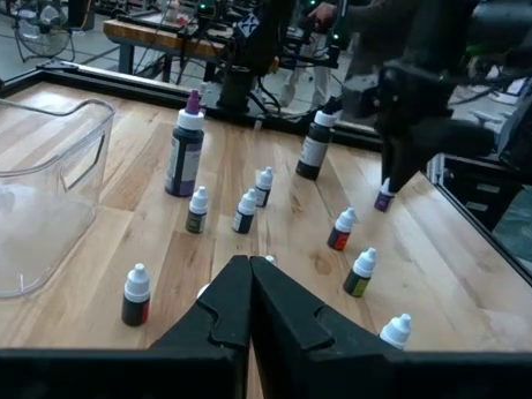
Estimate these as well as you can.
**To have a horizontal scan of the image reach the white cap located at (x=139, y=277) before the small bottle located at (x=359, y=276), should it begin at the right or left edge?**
left

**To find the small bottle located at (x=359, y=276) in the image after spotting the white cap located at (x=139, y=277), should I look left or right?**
right

